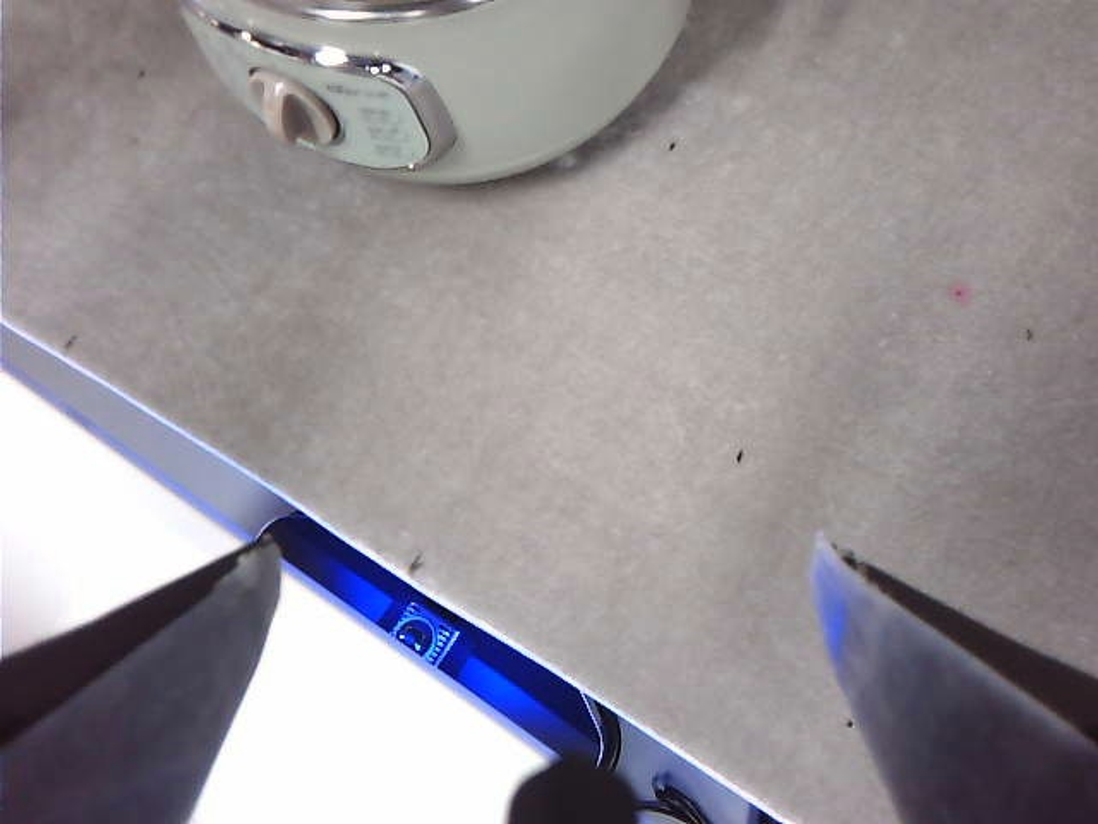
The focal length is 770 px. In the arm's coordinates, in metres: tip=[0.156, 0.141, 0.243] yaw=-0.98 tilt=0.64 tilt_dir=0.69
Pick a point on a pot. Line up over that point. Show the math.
Pot: at (515, 84)
Spot straight below the gripper: (592, 598)
Gap right in the image ≈ -0.029 m
Gap up in the image ≈ 0.204 m
Image right, in the arm's axes = (cos(yaw), sin(yaw)) = (cos(-0.98), sin(-0.98)) = (0.557, -0.830)
Image up, in the arm's axes = (-sin(yaw), cos(yaw)) = (0.830, 0.557)
Move = gap right × image right + gap up × image up = -0.029 × (0.557, -0.830) + 0.204 × (0.830, 0.557) = (0.153, 0.138) m
Target = tip + move = (0.156, 0.141) + (0.153, 0.138) = (0.309, 0.279) m
Length of the move = √(0.153² + 0.138²) = 0.206 m
Lined up before the move (within 0.02 m)? 0.206 ≥ 0.02, so no
